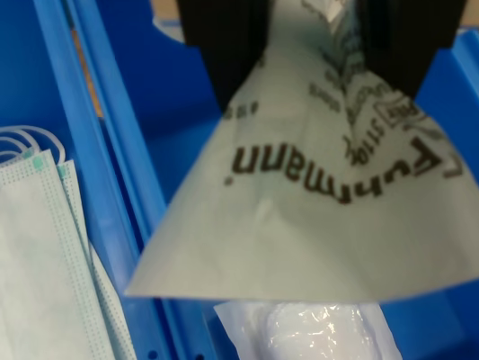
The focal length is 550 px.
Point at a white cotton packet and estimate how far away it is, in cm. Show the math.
Position in the image: (306, 355)
Opposite edges: (238, 353), (399, 353)
Span in pixels = 399 - 238 = 161 px
Actual span ≈ 8.2 cm
Depth = focal length × actual span / span in pixels = 550 × 8.2 / 161 = 28.0 cm
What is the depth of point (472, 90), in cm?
23.0
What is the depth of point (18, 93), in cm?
29.4
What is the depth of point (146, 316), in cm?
17.8
